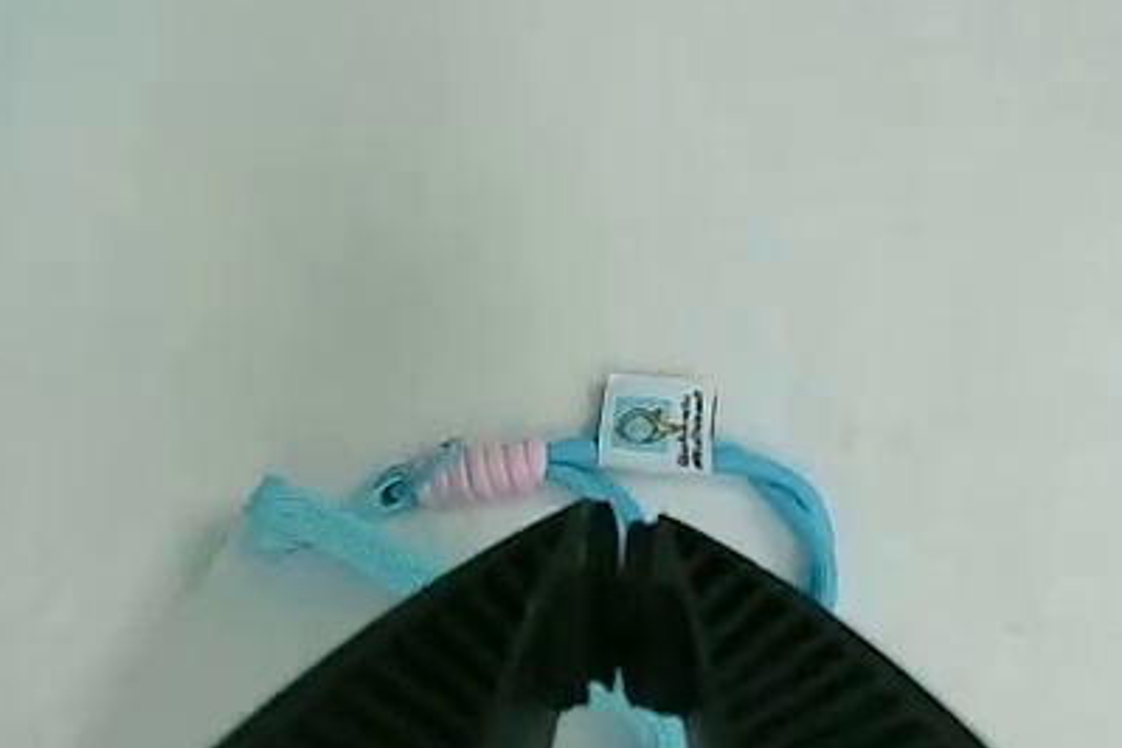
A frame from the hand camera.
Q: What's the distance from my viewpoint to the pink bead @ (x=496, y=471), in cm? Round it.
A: Close to 32 centimetres.
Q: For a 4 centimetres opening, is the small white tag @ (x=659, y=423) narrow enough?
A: yes
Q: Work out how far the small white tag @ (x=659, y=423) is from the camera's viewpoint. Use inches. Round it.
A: Somewhere near 13 inches.
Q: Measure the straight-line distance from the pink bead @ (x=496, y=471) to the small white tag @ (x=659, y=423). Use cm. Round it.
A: About 4 centimetres apart.
